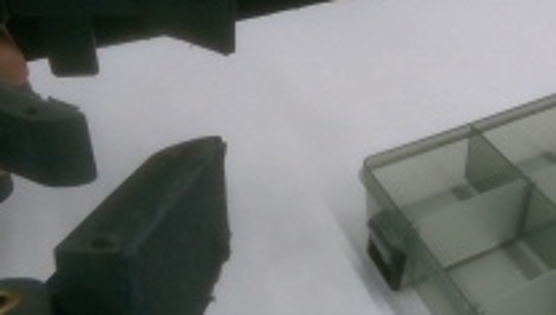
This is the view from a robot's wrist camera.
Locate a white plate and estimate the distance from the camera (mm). I don't see any white plate in this image.
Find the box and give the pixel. [530, 241]
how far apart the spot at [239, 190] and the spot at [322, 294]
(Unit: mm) 88mm.
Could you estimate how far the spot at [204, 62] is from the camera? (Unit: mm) 447mm.
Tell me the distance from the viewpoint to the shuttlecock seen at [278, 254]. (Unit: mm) I don't see any shuttlecock in this image.
